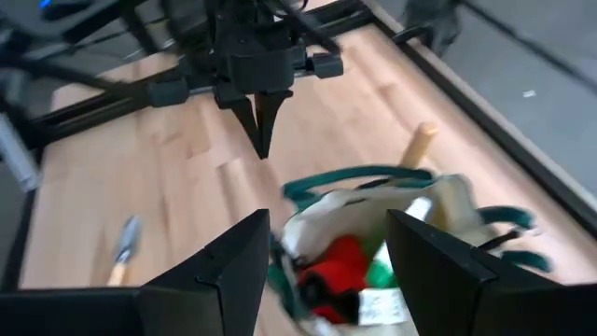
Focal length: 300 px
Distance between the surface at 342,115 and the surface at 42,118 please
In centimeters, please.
60.9 centimeters
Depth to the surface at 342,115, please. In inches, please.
20.9 inches
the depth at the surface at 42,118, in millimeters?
611 millimeters
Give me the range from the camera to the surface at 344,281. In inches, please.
9.9 inches
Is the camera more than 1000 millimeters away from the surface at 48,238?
no
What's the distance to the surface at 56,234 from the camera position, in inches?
18.9 inches
